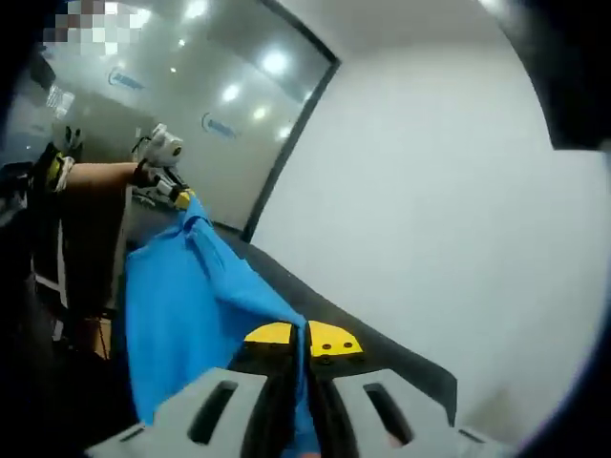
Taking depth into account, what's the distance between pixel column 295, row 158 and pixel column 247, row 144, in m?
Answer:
0.300
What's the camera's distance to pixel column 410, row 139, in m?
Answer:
0.693
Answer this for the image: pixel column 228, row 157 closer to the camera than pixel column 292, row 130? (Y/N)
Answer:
Y
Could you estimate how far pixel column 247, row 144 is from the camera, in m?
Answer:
1.072
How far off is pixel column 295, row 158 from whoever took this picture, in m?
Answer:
1.170
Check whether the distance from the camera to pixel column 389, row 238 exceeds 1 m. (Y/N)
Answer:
N
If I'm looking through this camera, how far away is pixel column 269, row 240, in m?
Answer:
1.102
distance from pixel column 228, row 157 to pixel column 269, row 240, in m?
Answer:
0.525
